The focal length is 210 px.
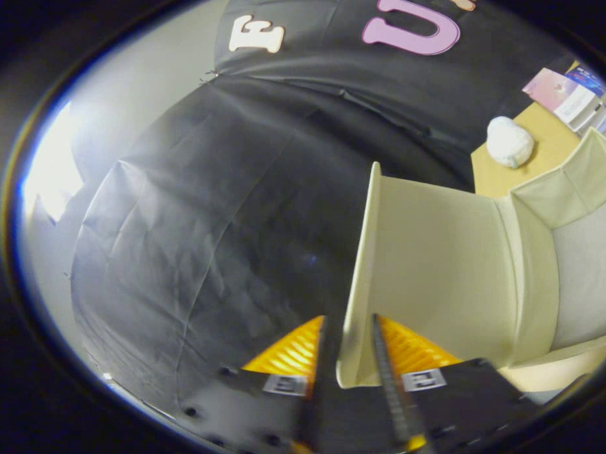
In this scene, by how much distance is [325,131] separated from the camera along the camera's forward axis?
615 millimetres

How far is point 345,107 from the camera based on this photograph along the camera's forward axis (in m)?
0.662

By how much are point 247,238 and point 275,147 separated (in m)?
0.309

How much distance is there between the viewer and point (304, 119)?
0.631 m

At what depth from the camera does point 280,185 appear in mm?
553

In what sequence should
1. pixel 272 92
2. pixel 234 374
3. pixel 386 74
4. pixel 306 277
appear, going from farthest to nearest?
pixel 272 92 > pixel 386 74 > pixel 306 277 > pixel 234 374

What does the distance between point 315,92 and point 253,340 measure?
0.948 m

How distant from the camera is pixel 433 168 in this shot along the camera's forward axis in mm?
632

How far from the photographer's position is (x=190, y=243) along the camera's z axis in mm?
505

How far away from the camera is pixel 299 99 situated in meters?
0.674

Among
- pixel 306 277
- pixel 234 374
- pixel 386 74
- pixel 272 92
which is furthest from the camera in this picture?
pixel 272 92

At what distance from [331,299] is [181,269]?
39.2 cm

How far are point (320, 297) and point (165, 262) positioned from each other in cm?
43.5

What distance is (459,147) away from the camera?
2.160ft

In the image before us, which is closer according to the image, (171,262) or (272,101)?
(171,262)

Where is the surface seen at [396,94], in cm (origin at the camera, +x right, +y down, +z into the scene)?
(31.3, -57.9, 60.5)

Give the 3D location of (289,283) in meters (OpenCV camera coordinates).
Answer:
(-0.035, 0.144, 0.472)

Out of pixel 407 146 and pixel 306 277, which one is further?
pixel 407 146

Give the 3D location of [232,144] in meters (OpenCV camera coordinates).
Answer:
(-0.226, -0.283, 0.585)

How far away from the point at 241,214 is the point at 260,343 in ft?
1.176

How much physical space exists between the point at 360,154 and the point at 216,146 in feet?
1.444

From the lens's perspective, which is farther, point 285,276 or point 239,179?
point 239,179

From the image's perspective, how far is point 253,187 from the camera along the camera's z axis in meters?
0.546
